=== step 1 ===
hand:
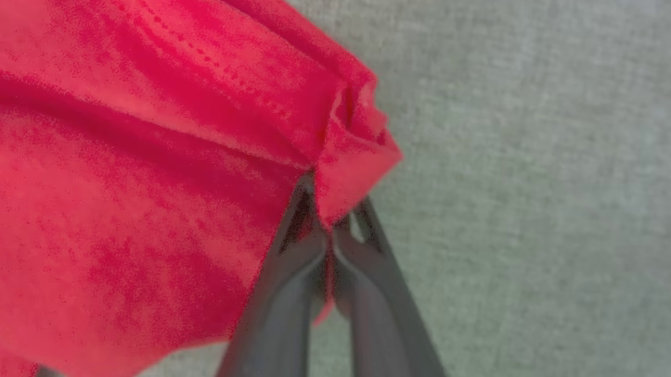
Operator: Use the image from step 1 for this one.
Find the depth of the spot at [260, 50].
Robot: Approximately 9.3cm.
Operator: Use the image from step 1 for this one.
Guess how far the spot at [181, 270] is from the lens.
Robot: Approximately 10.3cm.
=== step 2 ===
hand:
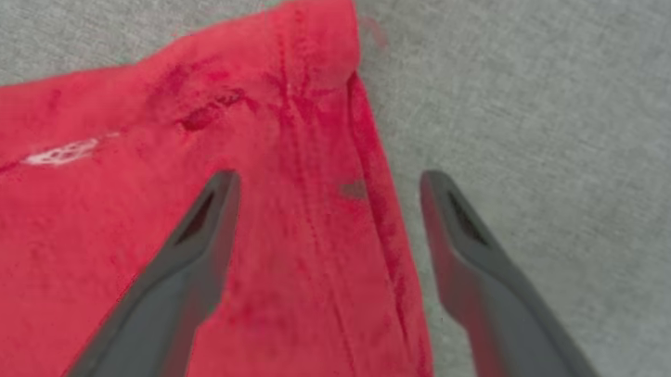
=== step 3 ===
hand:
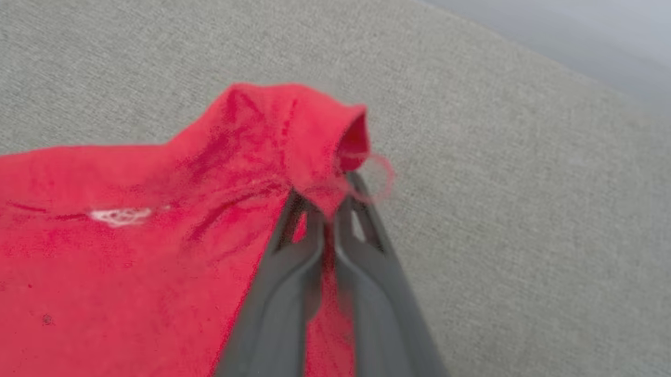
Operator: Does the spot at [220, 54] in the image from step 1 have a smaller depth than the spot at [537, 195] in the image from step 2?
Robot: Yes.
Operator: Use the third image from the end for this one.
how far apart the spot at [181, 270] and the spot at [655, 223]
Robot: Approximately 11.7cm.
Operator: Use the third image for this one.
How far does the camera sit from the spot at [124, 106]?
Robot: Approximately 24.4cm.
